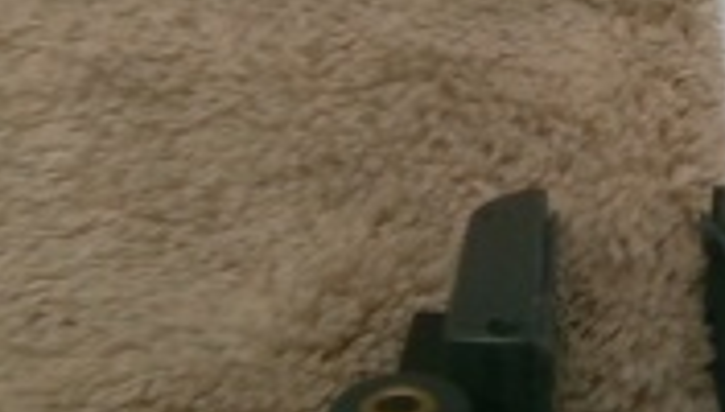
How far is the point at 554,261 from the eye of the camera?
0.302 feet

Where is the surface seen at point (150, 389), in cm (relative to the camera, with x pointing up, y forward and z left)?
(-1.9, 9.7, 2.1)

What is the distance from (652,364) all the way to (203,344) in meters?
0.048

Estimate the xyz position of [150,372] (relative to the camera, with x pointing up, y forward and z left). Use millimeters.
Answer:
(-17, 98, 21)

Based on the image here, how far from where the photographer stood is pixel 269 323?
99 millimetres

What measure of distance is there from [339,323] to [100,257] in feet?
0.091

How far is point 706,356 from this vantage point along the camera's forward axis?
0.091 m

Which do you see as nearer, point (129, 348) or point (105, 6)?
point (129, 348)

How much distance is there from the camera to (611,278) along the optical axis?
9.6 cm

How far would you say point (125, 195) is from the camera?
10.8 cm

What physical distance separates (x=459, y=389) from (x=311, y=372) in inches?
1.07

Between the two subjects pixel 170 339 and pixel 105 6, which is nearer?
pixel 170 339

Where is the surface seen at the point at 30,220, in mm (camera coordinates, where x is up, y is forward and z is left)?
(-2, 108, 36)

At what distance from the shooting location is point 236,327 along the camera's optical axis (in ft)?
0.326

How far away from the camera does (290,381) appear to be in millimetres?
96

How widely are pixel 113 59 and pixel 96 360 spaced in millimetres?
40

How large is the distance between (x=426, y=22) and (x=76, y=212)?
0.160ft

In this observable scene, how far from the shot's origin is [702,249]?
94 millimetres

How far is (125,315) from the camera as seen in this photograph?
0.333ft

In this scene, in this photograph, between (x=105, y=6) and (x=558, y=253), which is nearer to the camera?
(x=558, y=253)
